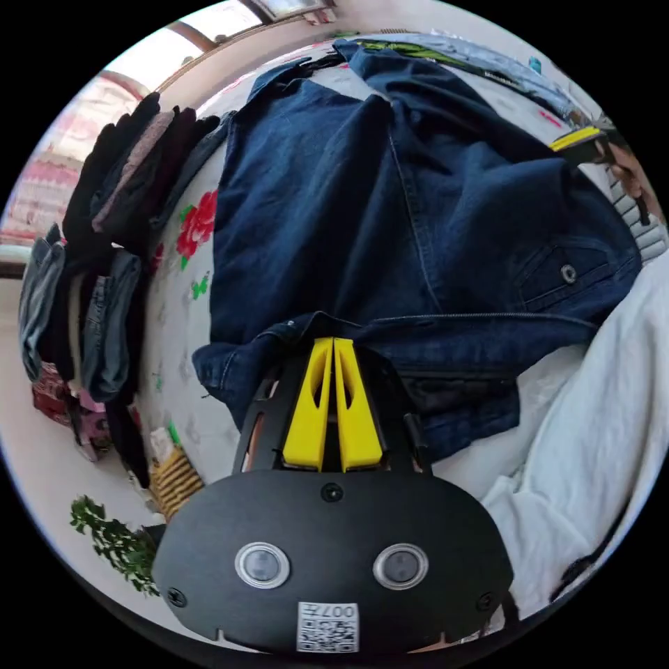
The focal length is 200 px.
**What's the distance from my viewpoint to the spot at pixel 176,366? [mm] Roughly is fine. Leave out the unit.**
344

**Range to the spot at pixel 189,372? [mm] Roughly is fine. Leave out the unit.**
323

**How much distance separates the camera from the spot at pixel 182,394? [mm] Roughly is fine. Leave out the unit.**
337

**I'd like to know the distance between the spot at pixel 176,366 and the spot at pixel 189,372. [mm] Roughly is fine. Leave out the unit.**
64

